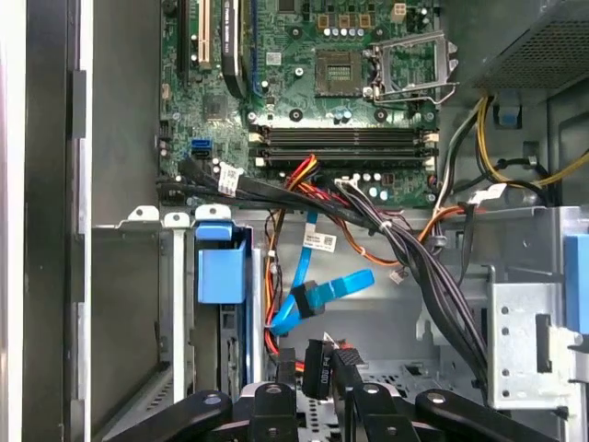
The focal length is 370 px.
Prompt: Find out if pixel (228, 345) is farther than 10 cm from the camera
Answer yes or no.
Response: Yes.

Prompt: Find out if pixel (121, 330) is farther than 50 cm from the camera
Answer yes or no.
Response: No.

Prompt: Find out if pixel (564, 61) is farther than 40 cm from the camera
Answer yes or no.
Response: No.

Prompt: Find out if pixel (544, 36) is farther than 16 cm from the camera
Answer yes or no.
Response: Yes.

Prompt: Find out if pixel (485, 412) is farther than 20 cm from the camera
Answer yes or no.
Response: No.

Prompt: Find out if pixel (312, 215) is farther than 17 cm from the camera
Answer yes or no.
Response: Yes.

